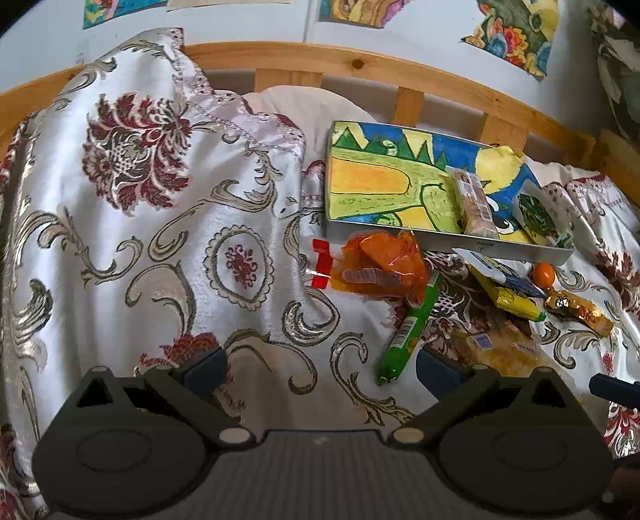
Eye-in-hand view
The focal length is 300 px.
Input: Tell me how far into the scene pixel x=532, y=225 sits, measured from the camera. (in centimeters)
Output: 33.2cm.
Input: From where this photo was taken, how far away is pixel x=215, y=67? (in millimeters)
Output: 409mm.
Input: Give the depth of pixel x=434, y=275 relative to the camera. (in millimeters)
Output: 277mm.
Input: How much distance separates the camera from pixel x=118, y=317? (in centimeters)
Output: 16.7cm.
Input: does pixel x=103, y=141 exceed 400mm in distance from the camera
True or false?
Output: False.
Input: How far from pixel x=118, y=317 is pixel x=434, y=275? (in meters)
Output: 0.274m.
